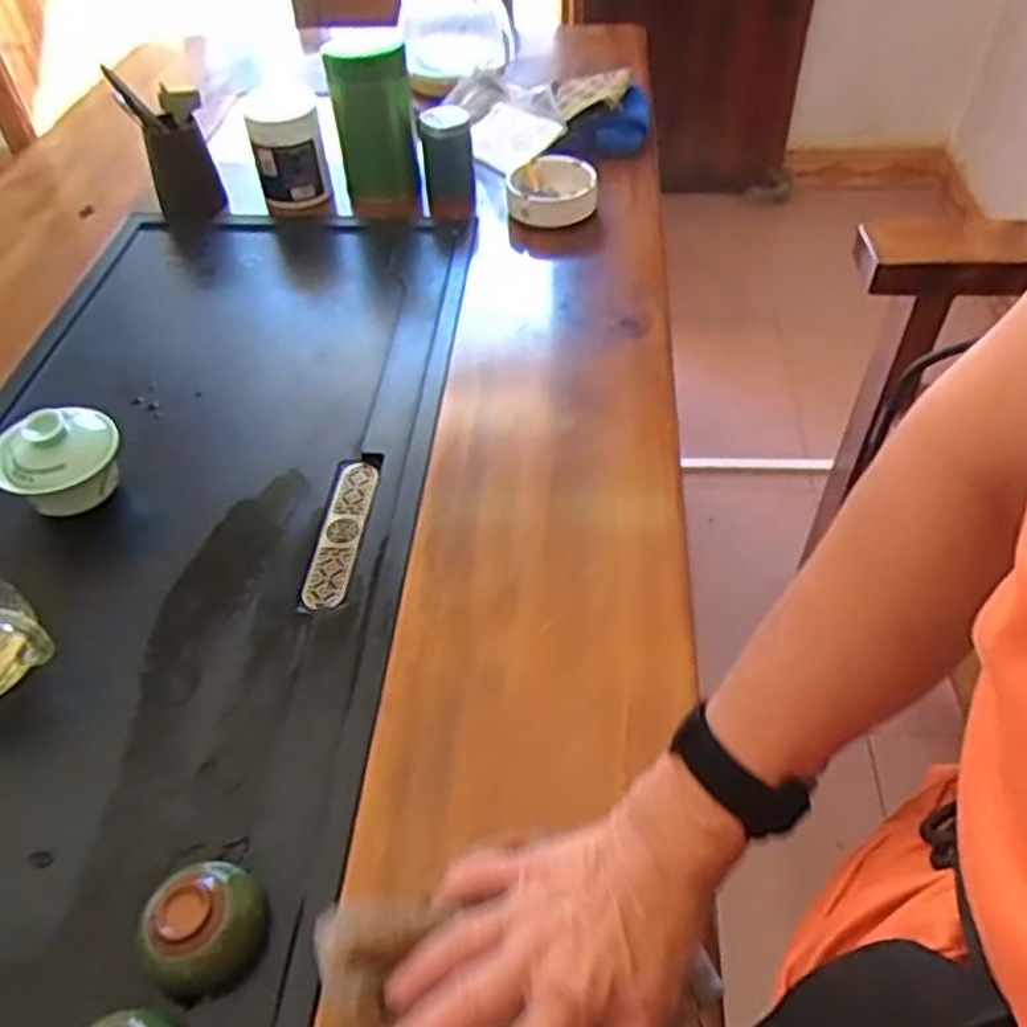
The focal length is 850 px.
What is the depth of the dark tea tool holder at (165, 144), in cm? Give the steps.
Edge pixels: (101, 64), (170, 224)
Actual span ≈ 19.0 cm
Apparent span = √((170 - 101)² + (224 - 64)²) = 174 px
Depth = focal length · actual span / apparent span = 850 · 19.0 / 174 = 92.8 cm
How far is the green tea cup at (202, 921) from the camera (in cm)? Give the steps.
Edge pixels: (203, 861), (203, 996)
Actual span ≈ 7.1 cm
Apparent span = 996 - 861 = 135 px
Depth = focal length · actual span / apparent span = 850 · 7.1 / 135 = 44.7 cm
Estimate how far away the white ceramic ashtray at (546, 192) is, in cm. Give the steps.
Edge pixels: (506, 192), (598, 192)
Actual span ≈ 10.3 cm
Apparent span = 598 - 506 = 92 px
Depth = focal length · actual span / apparent span = 850 · 10.3 / 92 = 95.2 cm
